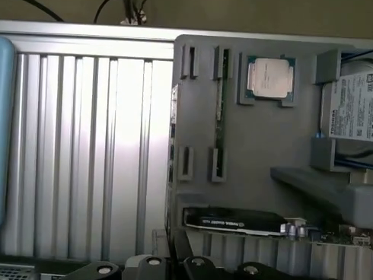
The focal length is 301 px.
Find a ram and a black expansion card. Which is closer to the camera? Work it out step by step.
Ram: pixel (220, 103), depth ≈ 32.8 cm
Black expansion card: pixel (238, 221), depth ≈ 26.8 cm
Comparison: 26.8 < 32.8
Closer to the camera: black expansion card
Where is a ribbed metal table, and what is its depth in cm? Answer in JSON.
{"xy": [93, 153], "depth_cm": 34.5}
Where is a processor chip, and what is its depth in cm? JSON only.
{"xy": [269, 78], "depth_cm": 32.4}
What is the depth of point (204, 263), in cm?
10.5
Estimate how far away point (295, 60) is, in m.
0.33
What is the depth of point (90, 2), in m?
1.19
